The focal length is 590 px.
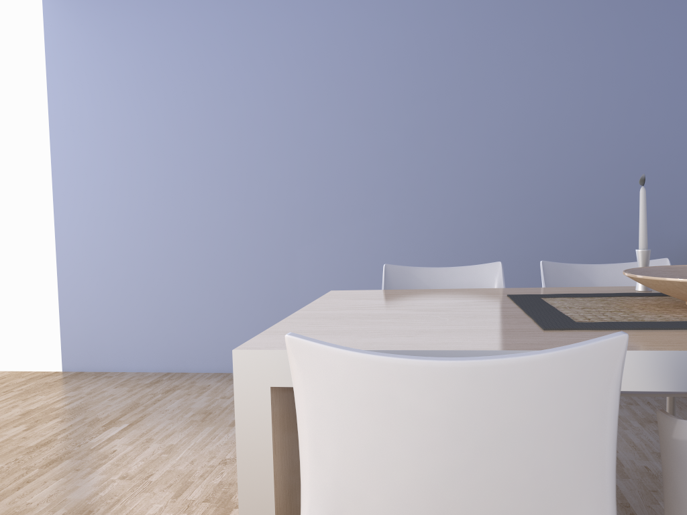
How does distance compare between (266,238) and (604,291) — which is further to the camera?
(266,238)

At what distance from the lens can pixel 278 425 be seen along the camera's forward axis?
43.7 inches

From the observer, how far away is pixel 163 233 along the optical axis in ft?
13.0

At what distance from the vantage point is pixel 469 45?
3.59 metres

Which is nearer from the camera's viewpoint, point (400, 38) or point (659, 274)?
point (659, 274)

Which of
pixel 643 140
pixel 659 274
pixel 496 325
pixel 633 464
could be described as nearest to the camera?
pixel 496 325

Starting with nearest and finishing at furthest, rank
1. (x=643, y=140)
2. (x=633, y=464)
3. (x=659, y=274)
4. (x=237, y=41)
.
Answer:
(x=659, y=274), (x=633, y=464), (x=643, y=140), (x=237, y=41)

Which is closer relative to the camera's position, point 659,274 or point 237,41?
point 659,274

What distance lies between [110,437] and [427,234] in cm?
209

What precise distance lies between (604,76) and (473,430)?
10.9 feet

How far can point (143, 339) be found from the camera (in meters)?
4.03

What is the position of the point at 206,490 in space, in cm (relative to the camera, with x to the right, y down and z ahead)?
(-50, 84, 215)

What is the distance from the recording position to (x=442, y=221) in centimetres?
367

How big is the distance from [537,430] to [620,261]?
3.13 m

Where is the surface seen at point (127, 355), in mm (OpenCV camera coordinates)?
(-1468, 665, 4050)

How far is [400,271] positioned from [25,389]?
2709 mm

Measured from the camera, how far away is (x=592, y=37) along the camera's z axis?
11.4 ft

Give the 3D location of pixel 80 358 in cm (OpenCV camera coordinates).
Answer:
(-182, 70, 411)

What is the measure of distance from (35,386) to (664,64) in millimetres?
4258

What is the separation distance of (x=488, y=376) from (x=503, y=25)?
3320 millimetres

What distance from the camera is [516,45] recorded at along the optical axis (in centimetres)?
355

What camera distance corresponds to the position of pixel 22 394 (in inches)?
140

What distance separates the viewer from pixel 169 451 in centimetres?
255
